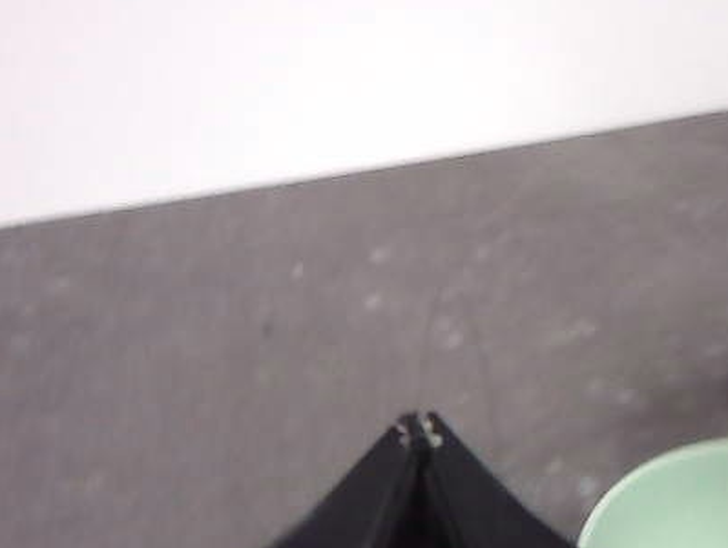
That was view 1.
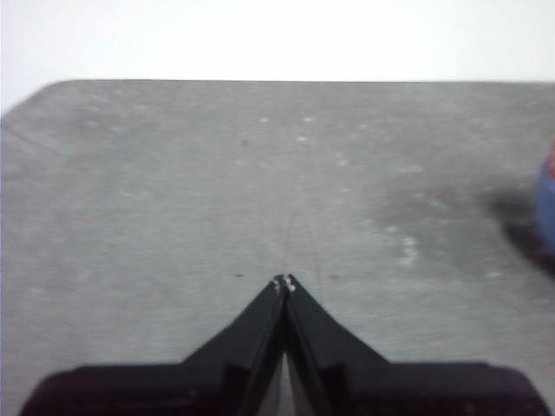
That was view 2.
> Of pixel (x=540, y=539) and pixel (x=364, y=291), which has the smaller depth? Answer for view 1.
Pixel (x=540, y=539)
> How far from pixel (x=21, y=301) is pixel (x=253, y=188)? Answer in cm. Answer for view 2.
22.6 centimeters
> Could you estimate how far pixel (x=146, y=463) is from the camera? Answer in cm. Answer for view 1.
47.7 centimeters
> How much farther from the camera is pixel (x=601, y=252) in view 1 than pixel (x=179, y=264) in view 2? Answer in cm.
30.5 centimeters
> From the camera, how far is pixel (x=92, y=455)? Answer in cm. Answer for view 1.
49.0 centimeters
